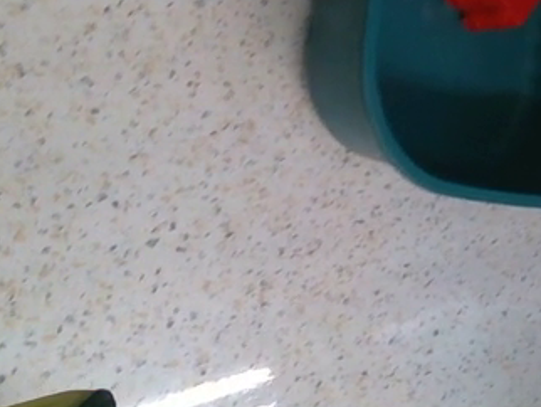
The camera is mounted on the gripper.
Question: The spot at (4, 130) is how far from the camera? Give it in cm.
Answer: 23.5 centimeters

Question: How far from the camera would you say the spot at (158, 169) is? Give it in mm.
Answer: 260 millimeters

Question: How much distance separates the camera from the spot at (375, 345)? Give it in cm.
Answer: 32.0 centimeters

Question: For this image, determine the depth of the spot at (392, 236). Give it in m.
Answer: 0.315 meters

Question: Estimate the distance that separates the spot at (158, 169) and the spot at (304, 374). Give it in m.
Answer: 0.118 meters

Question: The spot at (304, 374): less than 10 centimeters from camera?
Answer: no

